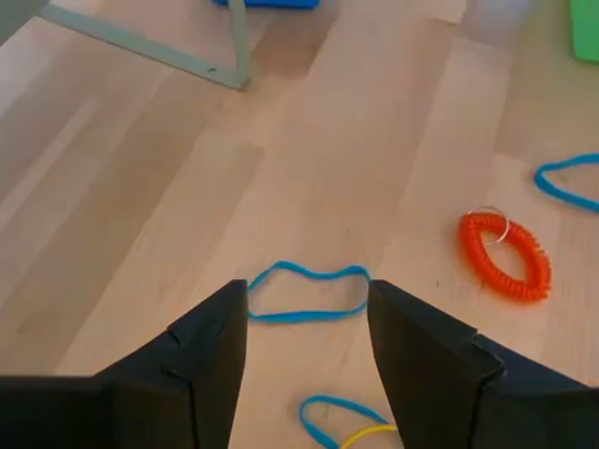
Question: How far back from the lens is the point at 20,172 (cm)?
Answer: approx. 25.8 cm

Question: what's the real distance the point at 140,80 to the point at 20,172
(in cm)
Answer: approx. 10.8 cm

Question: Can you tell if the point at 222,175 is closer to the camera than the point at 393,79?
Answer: yes

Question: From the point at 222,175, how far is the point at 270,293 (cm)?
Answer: approx. 8.7 cm

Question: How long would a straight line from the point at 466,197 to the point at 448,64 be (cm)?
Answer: approx. 11.7 cm

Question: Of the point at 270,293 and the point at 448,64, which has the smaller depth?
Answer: the point at 270,293

